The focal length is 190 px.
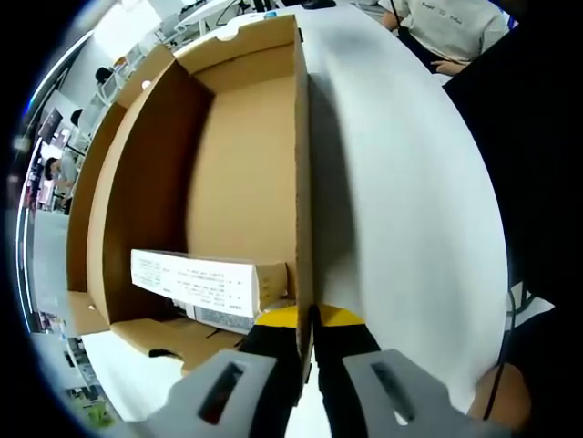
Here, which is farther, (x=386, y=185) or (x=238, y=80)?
(x=238, y=80)

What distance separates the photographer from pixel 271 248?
0.521 ft

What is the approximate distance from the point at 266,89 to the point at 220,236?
0.18m

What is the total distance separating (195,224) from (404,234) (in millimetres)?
197

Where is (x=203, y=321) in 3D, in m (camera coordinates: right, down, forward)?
(-0.088, 0.087, 0.136)

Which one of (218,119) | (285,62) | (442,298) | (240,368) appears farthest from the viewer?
(218,119)

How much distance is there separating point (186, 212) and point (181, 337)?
12.7 centimetres

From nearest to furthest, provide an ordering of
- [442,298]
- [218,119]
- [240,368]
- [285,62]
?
1. [240,368]
2. [442,298]
3. [285,62]
4. [218,119]

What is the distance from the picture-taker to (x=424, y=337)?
0.13 metres

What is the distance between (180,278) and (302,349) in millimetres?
81

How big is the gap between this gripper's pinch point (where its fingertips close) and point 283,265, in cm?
2.9

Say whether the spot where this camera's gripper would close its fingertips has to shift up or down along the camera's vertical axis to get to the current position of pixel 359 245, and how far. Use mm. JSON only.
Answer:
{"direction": "up", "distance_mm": 31}

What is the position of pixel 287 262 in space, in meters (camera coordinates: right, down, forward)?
(-0.014, 0.033, 0.155)

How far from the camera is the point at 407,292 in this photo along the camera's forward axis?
13.8 centimetres

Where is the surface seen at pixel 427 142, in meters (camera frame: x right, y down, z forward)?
(0.130, -0.083, 0.159)

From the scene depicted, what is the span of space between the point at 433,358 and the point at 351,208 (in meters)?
0.17

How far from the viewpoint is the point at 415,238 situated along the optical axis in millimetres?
145

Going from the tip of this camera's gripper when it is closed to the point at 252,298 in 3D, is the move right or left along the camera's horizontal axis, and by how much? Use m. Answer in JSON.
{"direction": "left", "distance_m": 0.023}

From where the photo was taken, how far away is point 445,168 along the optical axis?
0.497 feet

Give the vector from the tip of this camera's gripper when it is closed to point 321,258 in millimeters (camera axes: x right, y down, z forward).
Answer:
(16, -21, 29)

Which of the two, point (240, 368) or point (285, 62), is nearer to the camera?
point (240, 368)

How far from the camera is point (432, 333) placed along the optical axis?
0.12m

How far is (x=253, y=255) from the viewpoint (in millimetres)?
159

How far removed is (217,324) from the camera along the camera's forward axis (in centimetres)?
13.4

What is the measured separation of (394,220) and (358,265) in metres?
0.05

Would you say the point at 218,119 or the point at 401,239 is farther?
the point at 218,119

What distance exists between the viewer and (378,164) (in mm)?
162
